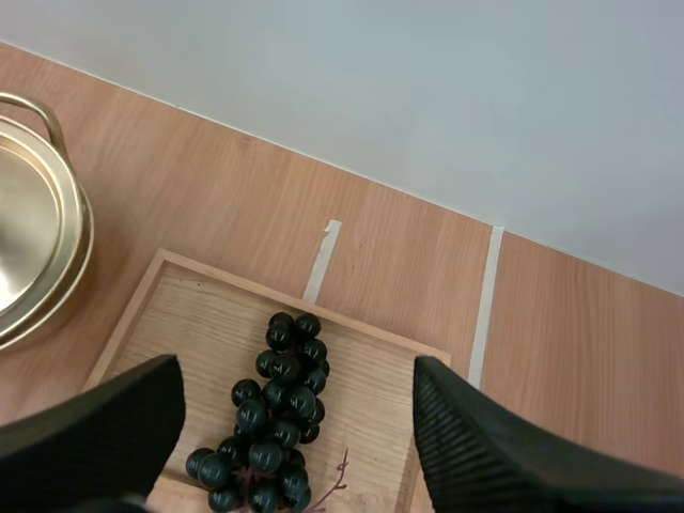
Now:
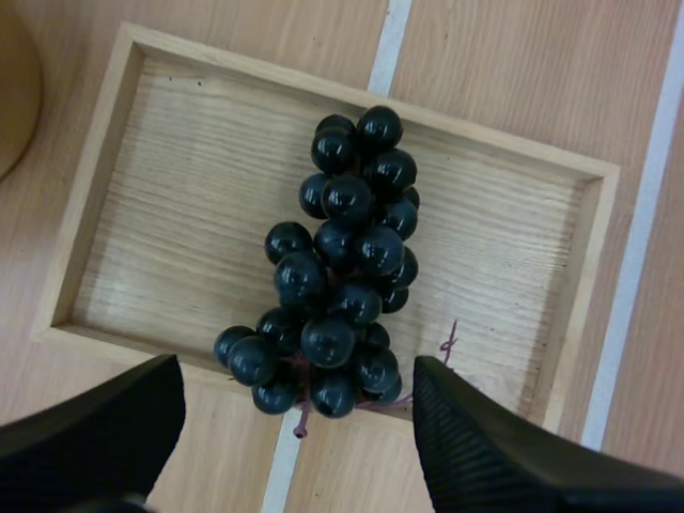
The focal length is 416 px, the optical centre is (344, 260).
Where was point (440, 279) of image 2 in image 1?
[342, 422]
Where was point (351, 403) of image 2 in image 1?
[275, 506]
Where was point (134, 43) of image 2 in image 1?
[164, 260]
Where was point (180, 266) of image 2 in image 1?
hidden
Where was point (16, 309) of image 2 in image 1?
hidden
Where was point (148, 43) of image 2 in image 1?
[172, 261]
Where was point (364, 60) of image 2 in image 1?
[303, 277]
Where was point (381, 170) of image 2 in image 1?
[306, 351]
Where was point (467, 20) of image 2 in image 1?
[366, 259]
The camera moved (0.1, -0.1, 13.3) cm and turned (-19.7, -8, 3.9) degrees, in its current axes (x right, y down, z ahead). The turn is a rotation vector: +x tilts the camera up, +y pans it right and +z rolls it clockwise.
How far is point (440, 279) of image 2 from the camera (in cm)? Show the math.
Match in image 1: (342, 422)
Lens distortion: small
Without the rotation = (342, 422) rotated by (19.7, 8, -3.9) degrees = (405, 270)
Disparity in x = 405 − 440 = -35 px
Pixels from centre = 405 − 344 = 61 px
Depth = (focal length × move right − pixels from centre × move ahead) ÷ disparity = (416 × 0.1 − 61 × 13.3) ÷ (-35) = (41.6 − 811.3) ÷ (-35) = -769.7 ÷ (-35) = 22.0 cm
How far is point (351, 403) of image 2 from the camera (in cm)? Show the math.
Match in image 1: (275, 506)
Lens distortion: small
Without the rotation = (275, 506) rotated by (19.7, 8, -3.9) degrees = (349, 340)
Disparity in y = 340 − 403 = -63 px
Pixels from centre = 340 − 260 = 80 px
Depth = (focal length × move down − pixels from centre × move ahead) ÷ disparity = (416 × (-0.1) − 80 × 13.3) ÷ (-63) = (-41.6 − 1064) ÷ (-63) = -1105.6 ÷ (-63) = 17.5 cm
